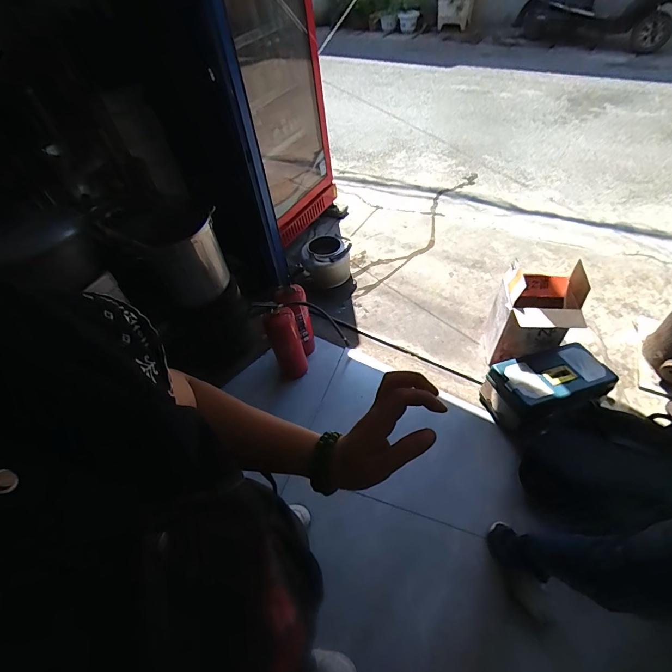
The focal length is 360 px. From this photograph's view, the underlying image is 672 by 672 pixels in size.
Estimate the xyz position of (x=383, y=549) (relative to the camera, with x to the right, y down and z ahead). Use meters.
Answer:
(0.171, 0.766, 1.301)

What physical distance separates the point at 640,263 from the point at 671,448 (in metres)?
1.457

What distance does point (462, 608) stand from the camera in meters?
1.163

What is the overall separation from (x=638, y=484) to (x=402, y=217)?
6.895 ft

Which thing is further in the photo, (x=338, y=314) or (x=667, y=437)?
(x=338, y=314)

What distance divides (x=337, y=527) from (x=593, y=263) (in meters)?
2.055

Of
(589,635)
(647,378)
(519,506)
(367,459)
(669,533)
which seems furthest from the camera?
(647,378)

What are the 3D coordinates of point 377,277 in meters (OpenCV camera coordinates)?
(0.250, -0.355, 2.199)

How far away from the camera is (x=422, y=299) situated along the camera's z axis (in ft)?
6.833

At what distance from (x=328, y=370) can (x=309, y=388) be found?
12.8cm

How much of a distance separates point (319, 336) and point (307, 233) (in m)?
1.014

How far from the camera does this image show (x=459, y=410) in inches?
58.78

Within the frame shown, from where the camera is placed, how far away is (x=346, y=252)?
202.4 centimetres

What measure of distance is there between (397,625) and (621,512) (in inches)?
31.67

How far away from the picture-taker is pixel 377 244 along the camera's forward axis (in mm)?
2395

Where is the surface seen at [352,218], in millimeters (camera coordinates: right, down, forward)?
(118, -859, 2652)

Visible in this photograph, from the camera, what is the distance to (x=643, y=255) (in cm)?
223.2

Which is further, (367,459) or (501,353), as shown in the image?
(501,353)

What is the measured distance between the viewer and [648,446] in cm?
121.6

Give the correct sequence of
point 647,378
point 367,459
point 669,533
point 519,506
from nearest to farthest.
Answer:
point 367,459, point 669,533, point 519,506, point 647,378

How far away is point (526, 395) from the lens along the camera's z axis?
1.344m

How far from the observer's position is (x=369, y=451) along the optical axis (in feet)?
1.150
